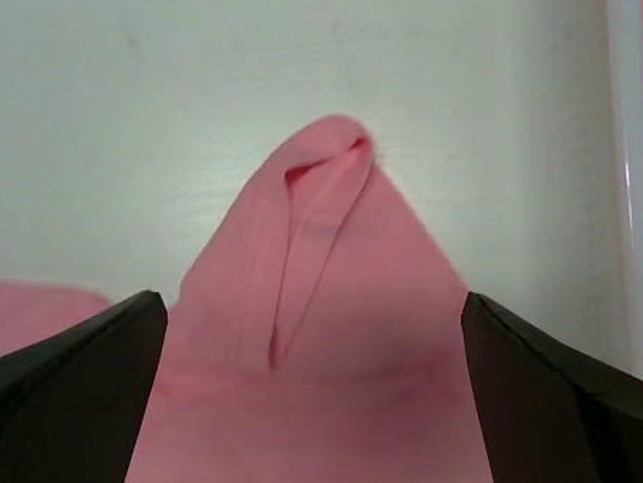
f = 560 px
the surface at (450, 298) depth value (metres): 0.31
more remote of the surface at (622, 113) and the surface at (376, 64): surface at (376, 64)
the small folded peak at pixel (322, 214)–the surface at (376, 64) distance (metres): 0.09
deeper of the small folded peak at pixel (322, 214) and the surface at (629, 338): small folded peak at pixel (322, 214)
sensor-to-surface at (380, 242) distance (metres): 0.31
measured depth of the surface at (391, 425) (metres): 0.31
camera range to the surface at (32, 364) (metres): 0.09
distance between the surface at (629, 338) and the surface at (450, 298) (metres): 0.11
